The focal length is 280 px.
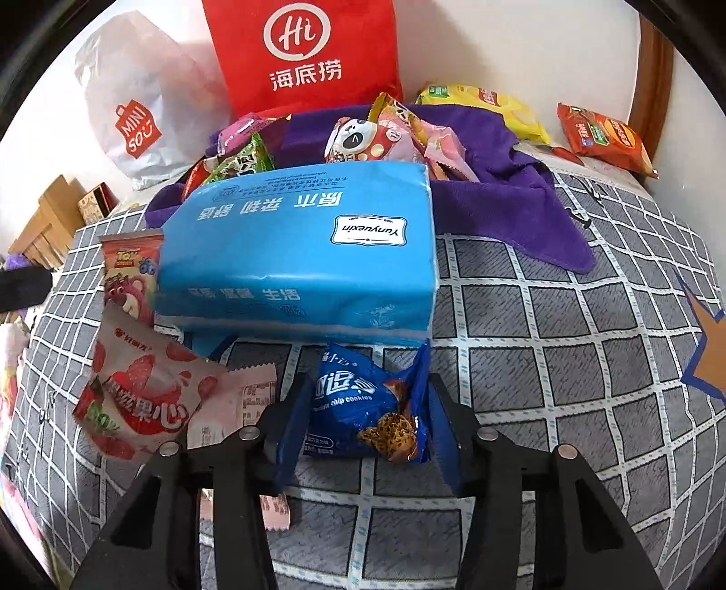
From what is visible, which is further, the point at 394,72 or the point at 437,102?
the point at 437,102

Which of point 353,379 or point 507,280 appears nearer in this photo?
point 353,379

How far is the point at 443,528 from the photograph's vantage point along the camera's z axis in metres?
0.08

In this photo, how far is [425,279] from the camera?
90 millimetres

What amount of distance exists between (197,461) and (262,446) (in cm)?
2.2

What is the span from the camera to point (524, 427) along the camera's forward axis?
10.6 cm

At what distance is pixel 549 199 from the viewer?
143 mm

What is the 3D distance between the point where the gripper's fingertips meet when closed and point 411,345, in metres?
0.03

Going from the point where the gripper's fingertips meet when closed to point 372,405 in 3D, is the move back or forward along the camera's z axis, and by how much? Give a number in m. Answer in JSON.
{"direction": "back", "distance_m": 0.030}

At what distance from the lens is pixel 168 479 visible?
0.162 ft

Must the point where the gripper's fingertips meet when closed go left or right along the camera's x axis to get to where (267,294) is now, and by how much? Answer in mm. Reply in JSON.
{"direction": "left", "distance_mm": 40}

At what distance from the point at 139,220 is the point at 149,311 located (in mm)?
254

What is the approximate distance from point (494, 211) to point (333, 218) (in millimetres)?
108

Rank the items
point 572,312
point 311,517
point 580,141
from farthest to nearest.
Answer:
1. point 580,141
2. point 572,312
3. point 311,517

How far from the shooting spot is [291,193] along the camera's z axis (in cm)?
11.9

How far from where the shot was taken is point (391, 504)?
0.10 metres

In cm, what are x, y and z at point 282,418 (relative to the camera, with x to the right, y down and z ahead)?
(-2.9, 3.6, 8.4)

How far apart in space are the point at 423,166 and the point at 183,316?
5.99 inches

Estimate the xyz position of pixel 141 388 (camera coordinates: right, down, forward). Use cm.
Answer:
(-9.6, 3.4, 8.6)

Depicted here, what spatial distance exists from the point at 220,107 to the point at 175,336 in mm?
355

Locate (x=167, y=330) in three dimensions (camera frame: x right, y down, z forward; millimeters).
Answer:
(-139, 15, 157)

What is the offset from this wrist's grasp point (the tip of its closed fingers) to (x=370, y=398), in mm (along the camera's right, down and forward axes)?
(-1, -3, -28)

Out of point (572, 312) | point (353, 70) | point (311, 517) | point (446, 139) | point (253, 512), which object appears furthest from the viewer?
point (353, 70)

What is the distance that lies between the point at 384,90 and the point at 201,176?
0.23 metres

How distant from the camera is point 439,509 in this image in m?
0.09

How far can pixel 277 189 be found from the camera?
0.12 meters

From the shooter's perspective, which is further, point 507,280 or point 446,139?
point 446,139
